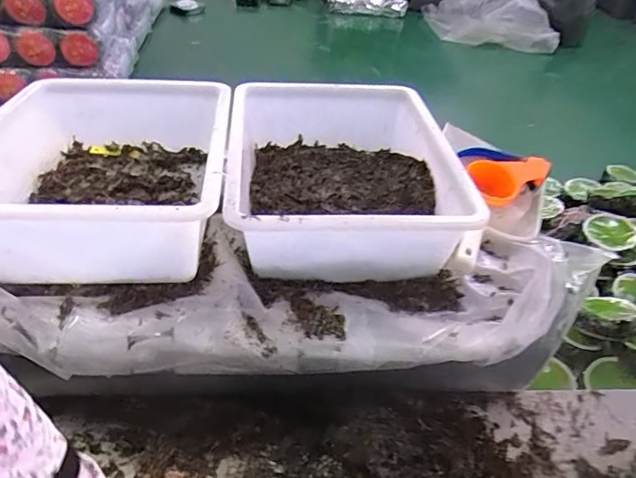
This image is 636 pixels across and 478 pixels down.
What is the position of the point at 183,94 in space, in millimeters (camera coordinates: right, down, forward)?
(-205, -219, 742)

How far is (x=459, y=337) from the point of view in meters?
0.554

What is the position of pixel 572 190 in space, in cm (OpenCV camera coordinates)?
(115.7, -22.2, 221.5)

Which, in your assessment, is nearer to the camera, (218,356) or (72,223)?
(72,223)

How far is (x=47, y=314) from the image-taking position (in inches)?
19.30

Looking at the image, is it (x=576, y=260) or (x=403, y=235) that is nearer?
(x=403, y=235)

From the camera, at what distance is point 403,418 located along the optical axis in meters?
0.610

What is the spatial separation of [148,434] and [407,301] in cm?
35.3

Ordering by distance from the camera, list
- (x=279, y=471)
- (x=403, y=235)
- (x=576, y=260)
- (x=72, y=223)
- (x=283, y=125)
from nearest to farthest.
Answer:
1. (x=72, y=223)
2. (x=403, y=235)
3. (x=279, y=471)
4. (x=576, y=260)
5. (x=283, y=125)

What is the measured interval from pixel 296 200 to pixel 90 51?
6.868 feet

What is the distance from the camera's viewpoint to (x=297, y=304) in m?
0.543

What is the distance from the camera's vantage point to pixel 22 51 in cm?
217.3

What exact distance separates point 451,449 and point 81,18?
2.161 m

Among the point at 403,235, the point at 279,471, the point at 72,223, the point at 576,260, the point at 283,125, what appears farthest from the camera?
the point at 283,125

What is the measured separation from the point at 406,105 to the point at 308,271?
1.111 feet

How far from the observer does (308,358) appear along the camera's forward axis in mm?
528

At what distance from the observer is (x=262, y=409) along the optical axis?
0.614 meters

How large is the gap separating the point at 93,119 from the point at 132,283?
34.9 centimetres

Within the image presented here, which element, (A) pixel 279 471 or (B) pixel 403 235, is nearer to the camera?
(B) pixel 403 235

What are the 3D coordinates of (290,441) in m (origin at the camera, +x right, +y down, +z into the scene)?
(-0.034, 0.248, 0.598)

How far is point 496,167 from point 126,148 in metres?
0.581

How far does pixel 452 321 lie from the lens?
556mm

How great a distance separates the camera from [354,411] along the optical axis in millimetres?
589
